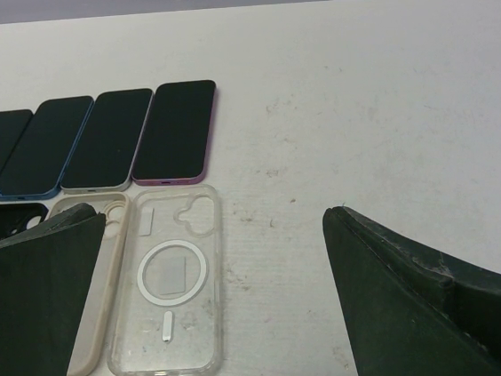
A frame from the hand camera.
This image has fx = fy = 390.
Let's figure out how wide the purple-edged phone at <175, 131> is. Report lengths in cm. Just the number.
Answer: 7.0
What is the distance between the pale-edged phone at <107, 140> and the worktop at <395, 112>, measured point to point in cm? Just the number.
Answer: 29.5
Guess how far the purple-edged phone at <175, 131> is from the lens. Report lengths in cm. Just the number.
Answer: 39.7
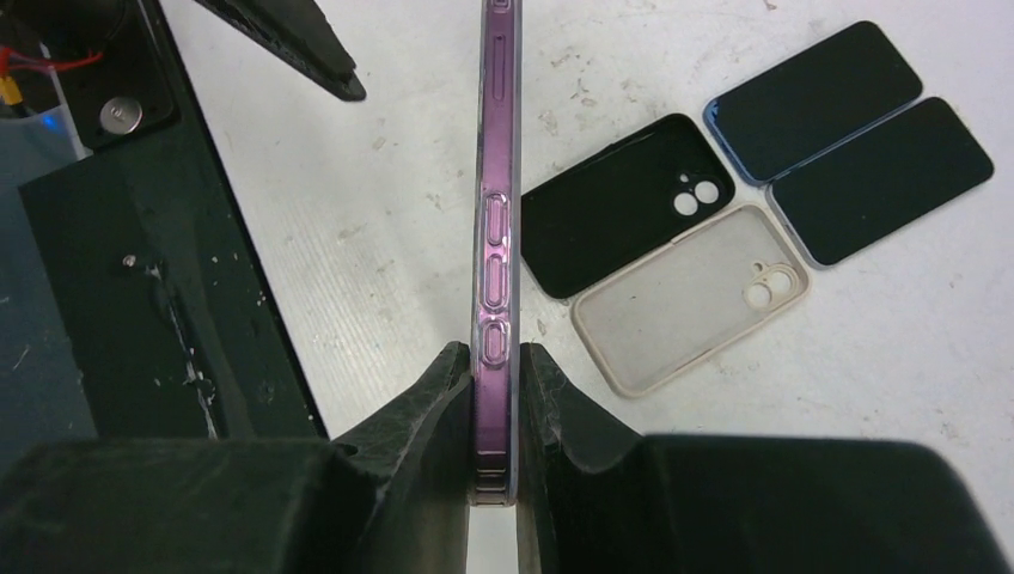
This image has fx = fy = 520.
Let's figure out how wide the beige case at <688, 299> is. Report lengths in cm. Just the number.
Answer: 7.6
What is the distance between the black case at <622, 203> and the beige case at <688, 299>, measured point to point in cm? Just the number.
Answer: 7.8
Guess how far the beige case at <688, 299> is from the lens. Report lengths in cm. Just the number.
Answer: 34.7
